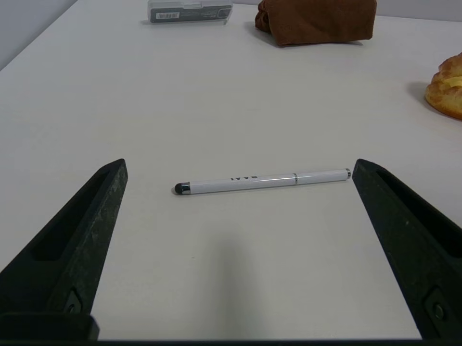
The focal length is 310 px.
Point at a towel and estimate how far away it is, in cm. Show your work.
Pixel: (303, 22)
Opposite edges: (255, 22), (373, 22)
Apparent size = 373 - 255 = 118 px
Physical size: about 16.5 cm
Depth = focal length * physical size / apparent size = 310 * 16.5 / 118 = 43.3 cm
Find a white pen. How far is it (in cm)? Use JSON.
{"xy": [241, 183], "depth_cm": 23.5}
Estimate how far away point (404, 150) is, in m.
0.28
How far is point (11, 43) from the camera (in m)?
0.37
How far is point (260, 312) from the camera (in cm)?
17.3
